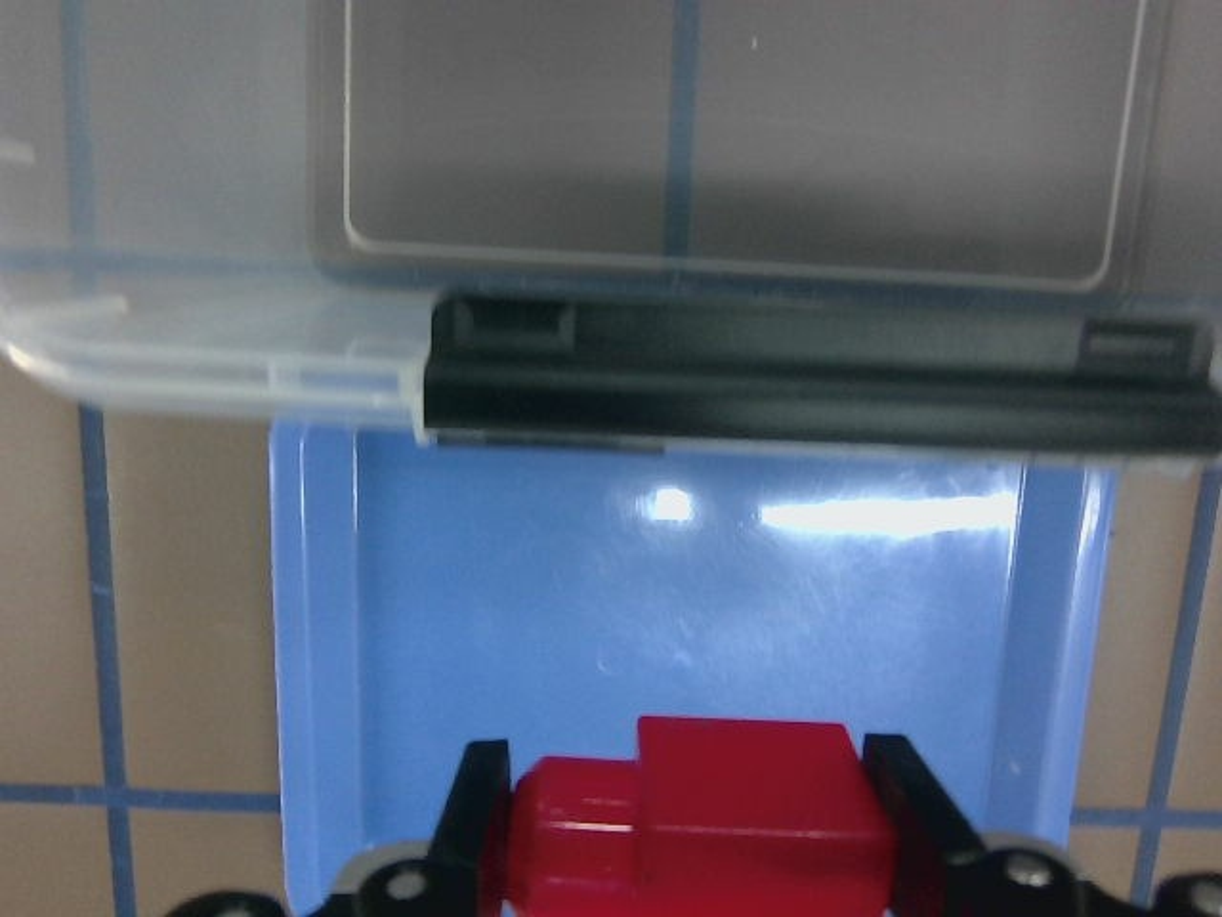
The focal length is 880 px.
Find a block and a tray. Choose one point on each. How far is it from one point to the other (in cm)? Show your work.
Block: at (697, 820), depth ≈ 13.2 cm
Tray: at (669, 593), depth ≈ 38.0 cm
Gap in the image plane ≈ 1.0 cm
Depth gap = 38.0 − 13.2 = 24.8 cm
Distance = √(gap in the image plane² + depth gap²) = √(1.0² + 24.8²) = 24.8 cm
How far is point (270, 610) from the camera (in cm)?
37.7
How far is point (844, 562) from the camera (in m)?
0.380
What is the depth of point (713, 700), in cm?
38.9
